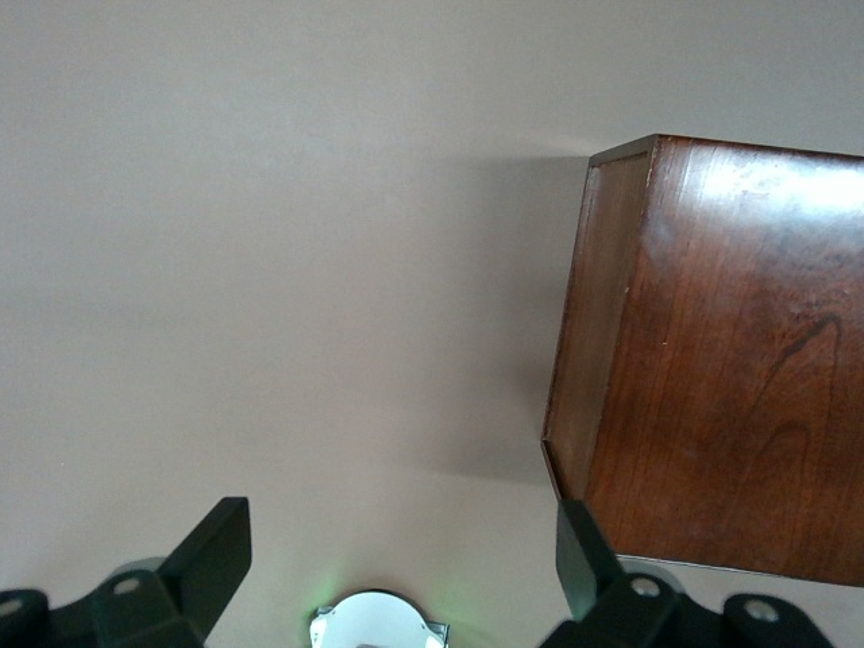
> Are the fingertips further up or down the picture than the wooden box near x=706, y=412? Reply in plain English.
In the picture, the fingertips appear further down.
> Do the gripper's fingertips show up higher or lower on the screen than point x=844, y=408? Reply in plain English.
In the picture, the gripper's fingertips appear lower than point x=844, y=408.
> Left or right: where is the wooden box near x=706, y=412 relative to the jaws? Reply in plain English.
The side of the gripper that the wooden box is on is the right.
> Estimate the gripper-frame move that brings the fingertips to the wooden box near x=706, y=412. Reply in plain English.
Measured from the fingertips in the end effector's frame, the wooden box near x=706, y=412 lies 22.5 centimetres right, 2.5 centimetres down and 24.9 centimetres forward.
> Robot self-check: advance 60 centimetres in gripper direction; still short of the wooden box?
No
